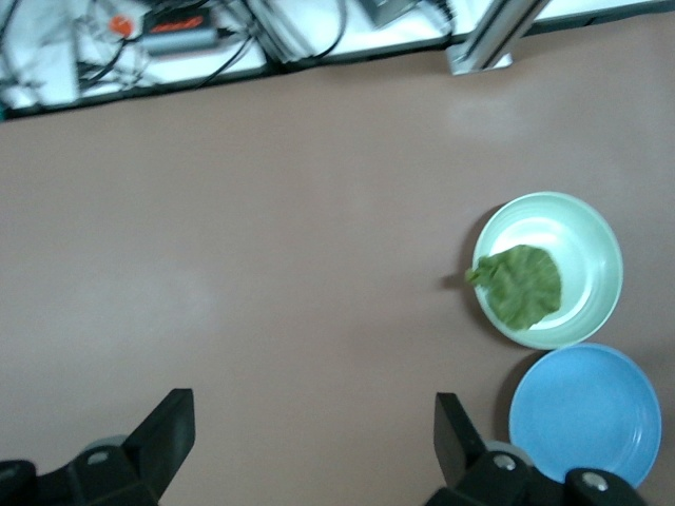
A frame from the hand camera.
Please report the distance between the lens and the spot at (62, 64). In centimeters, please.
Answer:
51.0 centimeters
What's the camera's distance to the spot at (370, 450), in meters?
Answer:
0.506 meters
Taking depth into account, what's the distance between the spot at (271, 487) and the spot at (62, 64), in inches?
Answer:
23.1 inches
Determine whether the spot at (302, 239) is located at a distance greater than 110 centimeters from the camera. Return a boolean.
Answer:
false
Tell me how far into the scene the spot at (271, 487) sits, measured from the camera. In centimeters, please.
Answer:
49.5 centimeters
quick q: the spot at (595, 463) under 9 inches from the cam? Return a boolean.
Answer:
false
